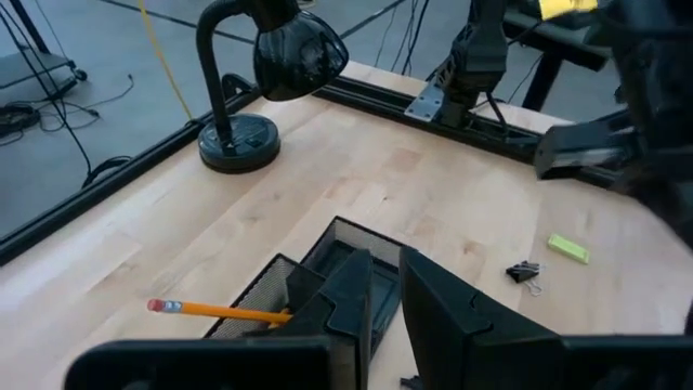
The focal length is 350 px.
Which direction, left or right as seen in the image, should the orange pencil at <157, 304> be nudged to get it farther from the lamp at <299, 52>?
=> Left
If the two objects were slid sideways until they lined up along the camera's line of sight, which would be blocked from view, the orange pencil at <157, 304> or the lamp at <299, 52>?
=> The lamp
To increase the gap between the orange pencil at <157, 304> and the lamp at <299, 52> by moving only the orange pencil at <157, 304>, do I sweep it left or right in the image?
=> Left
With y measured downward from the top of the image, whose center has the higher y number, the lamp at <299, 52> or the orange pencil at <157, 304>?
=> The orange pencil
